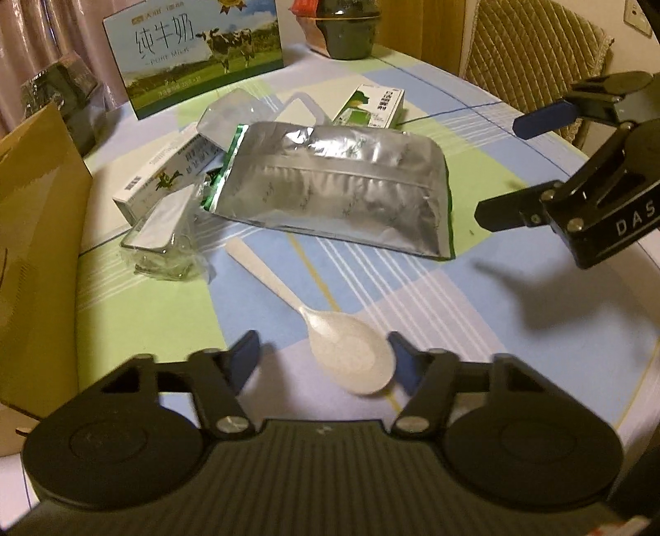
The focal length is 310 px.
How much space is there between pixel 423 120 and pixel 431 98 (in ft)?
0.241

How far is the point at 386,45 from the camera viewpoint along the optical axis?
0.676 m

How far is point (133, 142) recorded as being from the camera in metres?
0.362

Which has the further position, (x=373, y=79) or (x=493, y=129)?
(x=373, y=79)

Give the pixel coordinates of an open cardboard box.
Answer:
[37,248]

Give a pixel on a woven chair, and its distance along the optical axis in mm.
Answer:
(532, 45), 511 mm

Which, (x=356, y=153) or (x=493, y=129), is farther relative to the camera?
(x=493, y=129)

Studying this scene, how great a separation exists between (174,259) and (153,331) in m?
0.053

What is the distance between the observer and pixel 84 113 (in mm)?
329

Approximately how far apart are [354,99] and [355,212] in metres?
0.173

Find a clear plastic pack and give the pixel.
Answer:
(165, 243)

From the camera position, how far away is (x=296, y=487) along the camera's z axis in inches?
1.70

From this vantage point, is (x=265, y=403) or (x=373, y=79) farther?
(x=373, y=79)

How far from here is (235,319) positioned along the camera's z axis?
0.187m

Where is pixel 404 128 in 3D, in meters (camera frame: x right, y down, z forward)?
(0.089, -0.149, 0.312)

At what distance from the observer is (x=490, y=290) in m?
0.183

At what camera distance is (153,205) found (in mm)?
245

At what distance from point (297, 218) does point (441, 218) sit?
0.326 feet

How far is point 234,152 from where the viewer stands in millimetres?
240

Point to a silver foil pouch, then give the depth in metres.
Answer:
(330, 190), 0.198 metres

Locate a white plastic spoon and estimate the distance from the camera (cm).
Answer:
[347, 355], 14.7 cm

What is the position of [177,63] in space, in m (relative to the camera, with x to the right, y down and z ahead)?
(-0.234, -0.315, 0.373)
